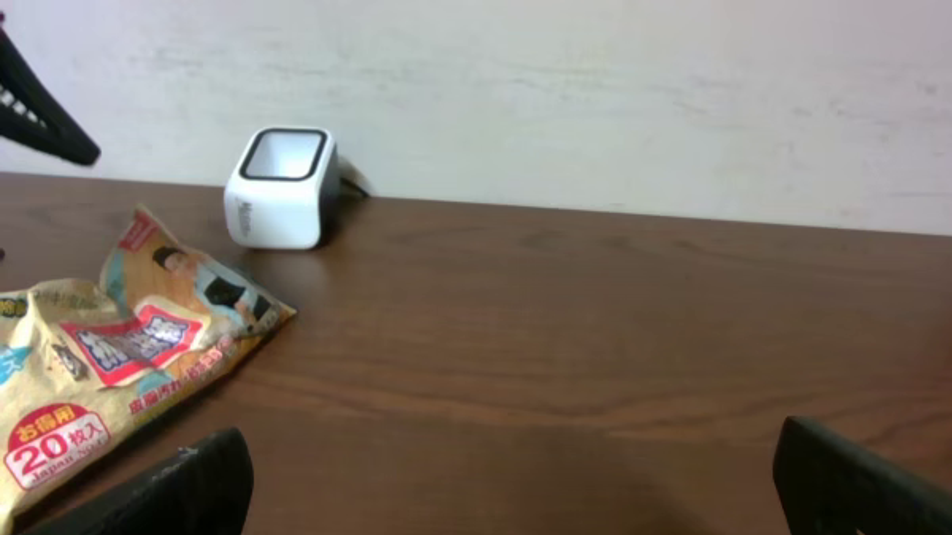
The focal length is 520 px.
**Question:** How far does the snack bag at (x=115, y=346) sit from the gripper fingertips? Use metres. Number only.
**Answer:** 0.308

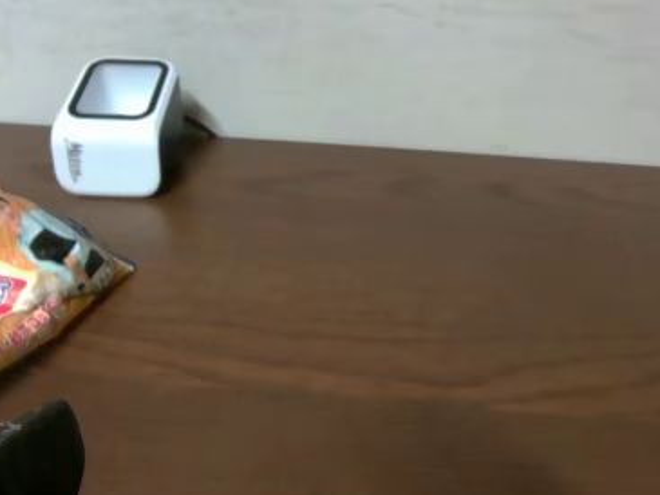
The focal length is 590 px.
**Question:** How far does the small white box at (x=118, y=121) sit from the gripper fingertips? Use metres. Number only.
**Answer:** 0.440

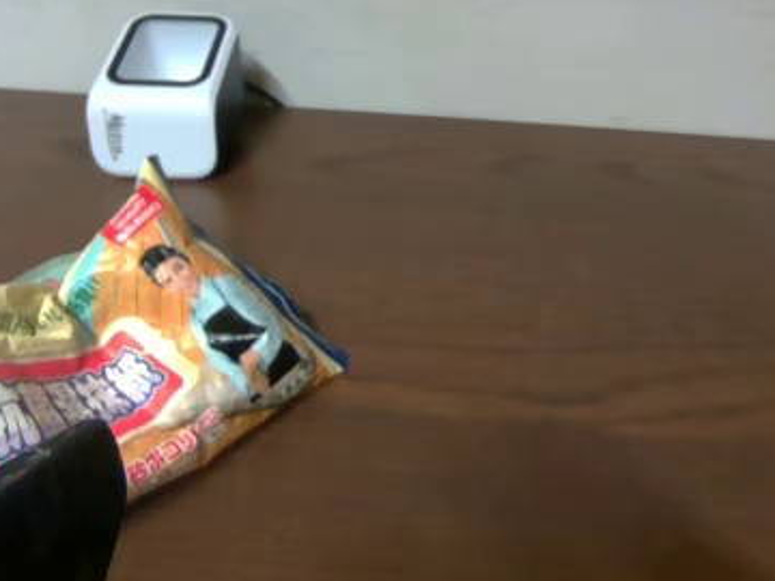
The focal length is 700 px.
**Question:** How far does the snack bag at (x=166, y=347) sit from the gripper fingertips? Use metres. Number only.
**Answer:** 0.221

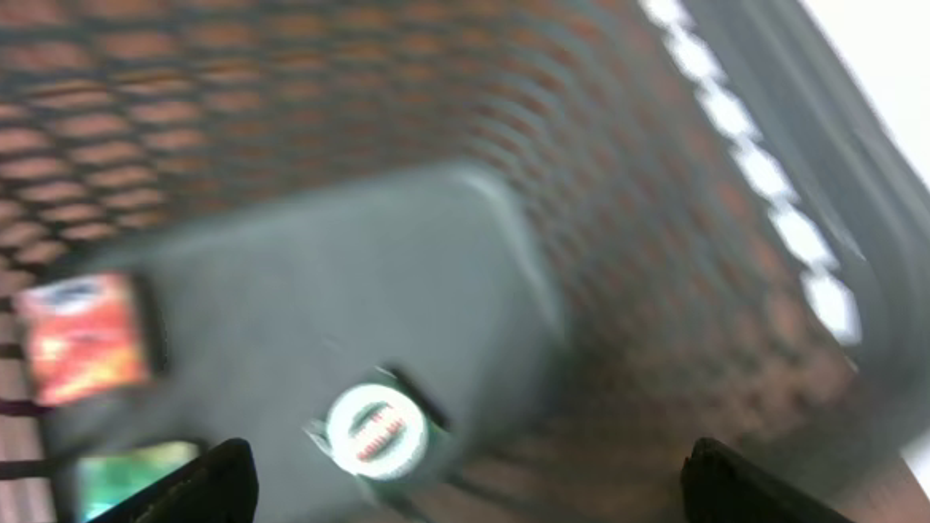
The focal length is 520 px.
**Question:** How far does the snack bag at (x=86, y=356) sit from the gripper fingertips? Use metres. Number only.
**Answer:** 0.303

